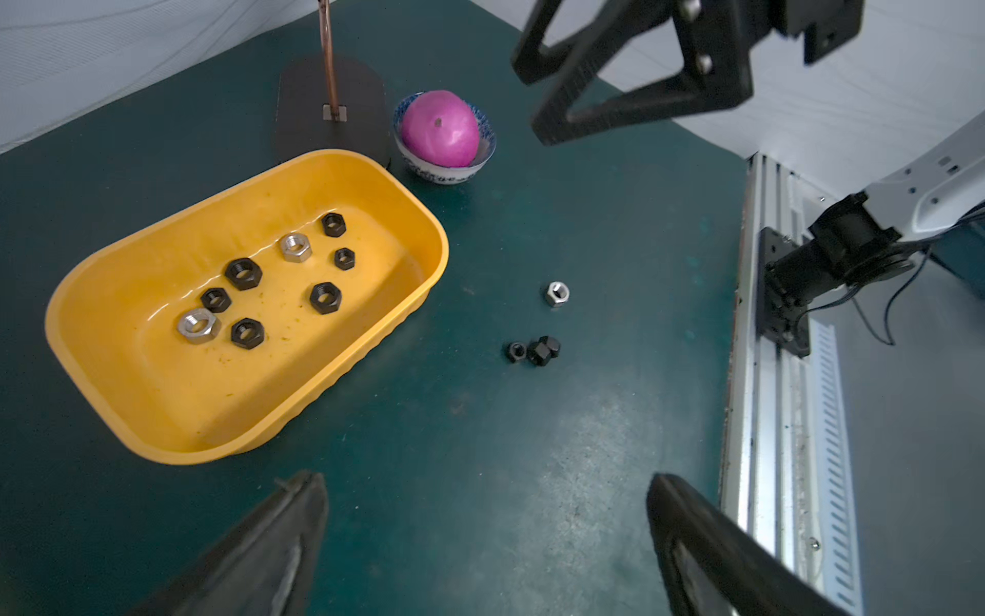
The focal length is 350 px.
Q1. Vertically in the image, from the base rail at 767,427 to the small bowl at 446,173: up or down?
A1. Up

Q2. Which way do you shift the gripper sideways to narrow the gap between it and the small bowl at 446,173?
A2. Left

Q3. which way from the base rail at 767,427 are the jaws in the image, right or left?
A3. Left

